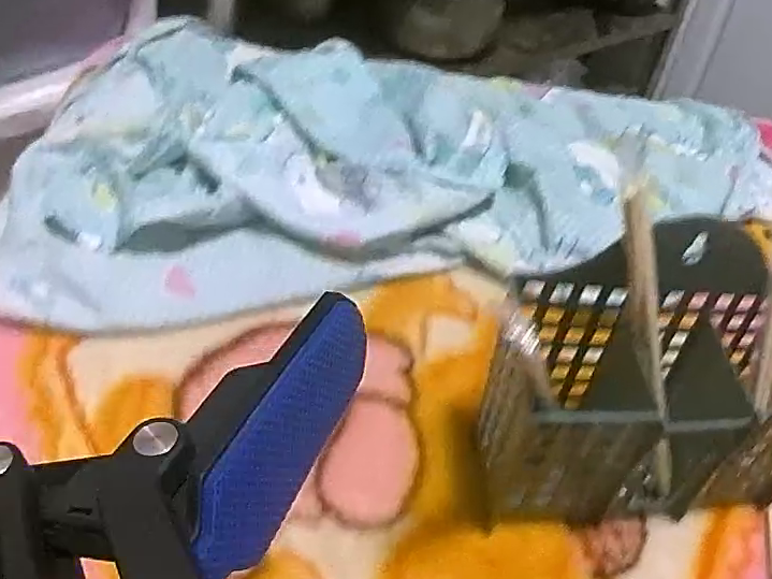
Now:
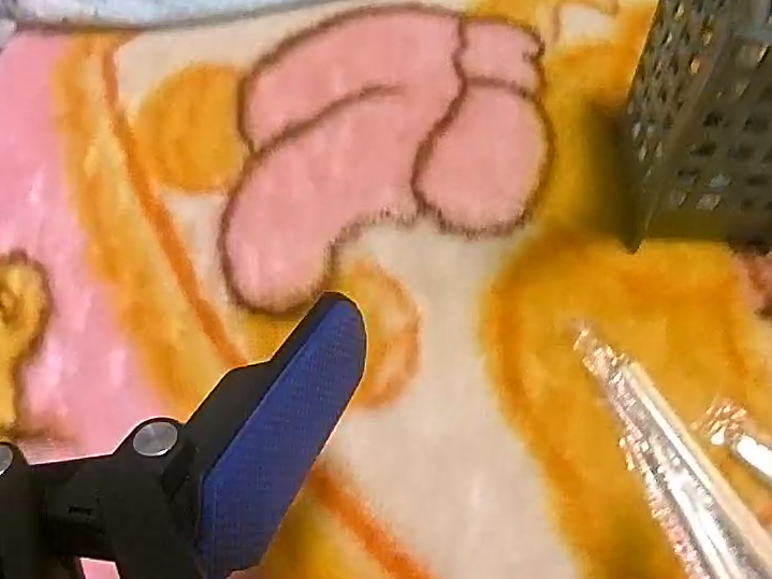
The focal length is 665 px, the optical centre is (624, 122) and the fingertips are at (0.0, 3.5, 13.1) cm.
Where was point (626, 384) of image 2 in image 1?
out of view
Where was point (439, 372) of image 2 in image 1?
out of view
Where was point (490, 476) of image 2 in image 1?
out of view
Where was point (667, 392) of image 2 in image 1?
out of view
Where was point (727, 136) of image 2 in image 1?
[544, 467]
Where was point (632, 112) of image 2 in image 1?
[481, 427]
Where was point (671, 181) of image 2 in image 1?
[508, 490]
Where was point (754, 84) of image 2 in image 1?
[554, 443]
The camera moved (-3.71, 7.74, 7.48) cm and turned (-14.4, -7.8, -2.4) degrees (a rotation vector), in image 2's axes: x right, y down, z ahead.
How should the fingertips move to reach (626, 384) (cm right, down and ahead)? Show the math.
Match in image 1: out of view, so can't triangulate
Estimated depth ≈ 21.5 cm
Right of the camera ≈ 0.1 cm
Down from the camera ≈ 8.9 cm
Offset = (right, down, depth) - fingertips = (0.1, 8.9, 21.5) - (0.0, 3.5, 13.1) = (0.1, 5.4, 8.4) cm
If I closed now, would that point be between the fingertips? no
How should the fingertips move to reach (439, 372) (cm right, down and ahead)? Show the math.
Match in image 1: out of view, so can't triangulate
Estimated depth ≈ 20.1 cm
Right of the camera ≈ -6.1 cm
Down from the camera ≈ 8.2 cm
Offset = (right, down, depth) - fingertips = (-6.1, 8.2, 20.1) - (0.0, 3.5, 13.1) = (-6.1, 4.7, 7.0) cm
If I closed now, would that point be between the fingertips? no
